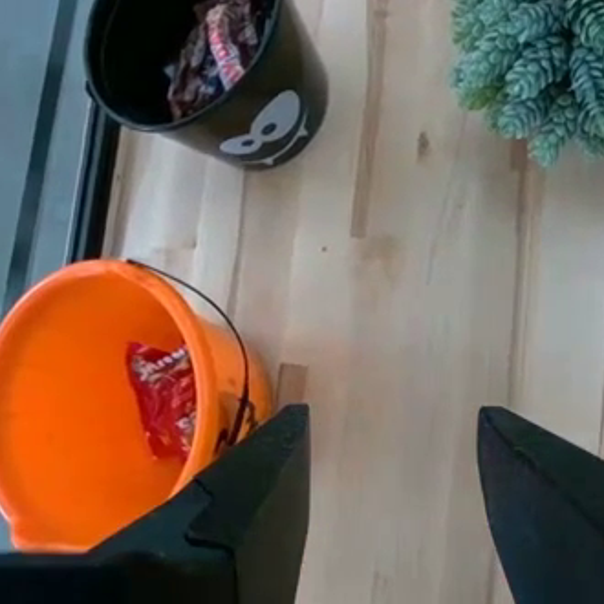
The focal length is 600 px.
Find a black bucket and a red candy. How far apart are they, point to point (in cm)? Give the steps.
Black bucket: pixel (257, 123), depth ≈ 38.7 cm
Red candy: pixel (160, 368), depth ≈ 41.3 cm
Difference across the image ≈ 17.7 cm
Depth difference = 41.3 - 38.7 = 2.6 cm
Straight-line distance = √(difference across the image² + depth difference²) = √(17.7² + 2.6²) = 17.9 cm
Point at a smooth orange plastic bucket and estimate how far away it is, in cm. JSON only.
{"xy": [74, 474], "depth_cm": 38.0}
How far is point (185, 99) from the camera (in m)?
0.416
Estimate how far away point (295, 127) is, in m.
0.422
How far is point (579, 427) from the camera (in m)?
0.361
